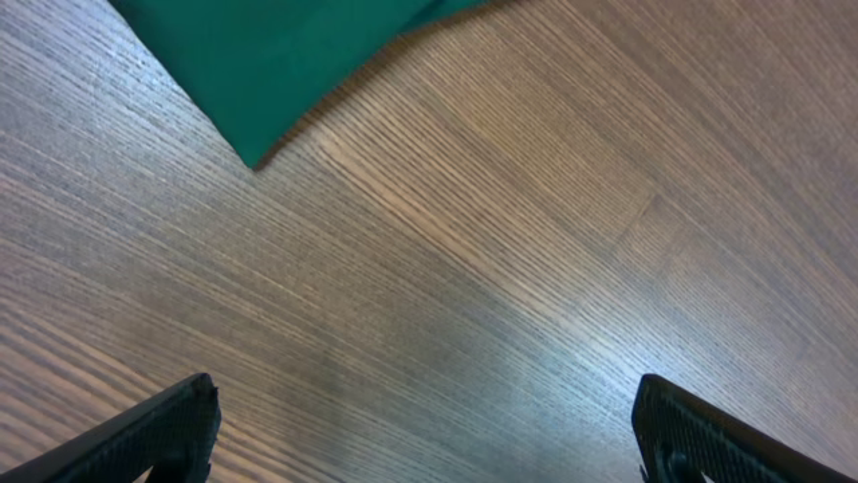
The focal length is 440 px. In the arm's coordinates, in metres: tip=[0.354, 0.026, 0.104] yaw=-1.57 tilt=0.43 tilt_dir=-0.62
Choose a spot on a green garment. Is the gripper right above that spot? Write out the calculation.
Green garment: pixel (258, 54)
Where the gripper would land: (365, 286)
Error right in the image ~ -0.042 m
Error up in the image ~ 0.094 m
Image right, in the arm's axes = (cos(yaw), sin(yaw)) = (cos(-1.57), sin(-1.57)) = (0.001, -1.000)
Image up, in the arm's axes = (-sin(yaw), cos(yaw)) = (1.000, 0.001)
Move = error right * image right + error up * image up = -0.042 * (0.001, -1.000) + 0.094 * (1.000, 0.001) = (0.094, 0.042) m
Target = tip + move = (0.354, 0.026) + (0.094, 0.042) = (0.448, 0.068) m
Length of the move = sqrt(0.094**2 + 0.042**2) = 0.103 m
Lined up (within 0.02 m)? 0.103 >= 0.02, so no
